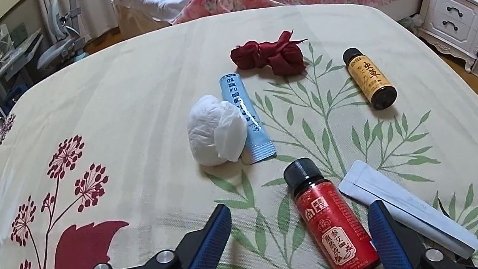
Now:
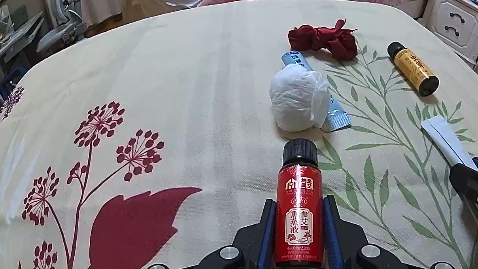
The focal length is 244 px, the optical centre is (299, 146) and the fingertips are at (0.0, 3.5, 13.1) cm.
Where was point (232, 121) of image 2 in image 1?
[163, 156]
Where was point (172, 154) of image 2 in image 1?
[112, 189]
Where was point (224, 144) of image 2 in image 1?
[152, 180]
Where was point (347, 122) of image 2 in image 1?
[272, 151]
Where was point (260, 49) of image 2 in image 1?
[205, 73]
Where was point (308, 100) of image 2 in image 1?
[214, 136]
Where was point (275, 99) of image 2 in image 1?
[189, 135]
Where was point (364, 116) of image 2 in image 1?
[295, 143]
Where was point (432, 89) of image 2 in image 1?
[387, 101]
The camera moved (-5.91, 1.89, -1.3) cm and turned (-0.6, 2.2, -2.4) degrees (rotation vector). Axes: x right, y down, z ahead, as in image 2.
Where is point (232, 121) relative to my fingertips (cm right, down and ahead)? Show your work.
In image 1: (163, 156)
Lens distortion: too large to triangulate
Depth ≈ 16.7 cm
Right of the camera = (x − centre x) × depth / focal length = (232 − 299) × 16.7 / 244 = -4.6 cm
Down from the camera = (y − centre y) × depth / focal length = (121 − 146) × 16.7 / 244 = -1.7 cm
Offset = (right, down, depth) − fingertips = (-4.6, -1.7, 16.7) − (0.0, 3.5, 13.1) = (-4.6, -5.2, 3.6) cm
Between the fingers? no
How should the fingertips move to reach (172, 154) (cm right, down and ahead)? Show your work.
In image 1: (112, 189)
Lens distortion: too large to triangulate
Depth ≈ 14.5 cm
Right of the camera ≈ -8.4 cm
Down from the camera ≈ 0.5 cm
Offset = (right, down, depth) − fingertips = (-8.4, 0.5, 14.5) − (0.0, 3.5, 13.1) = (-8.4, -3.0, 1.4) cm
Between the fingers? no
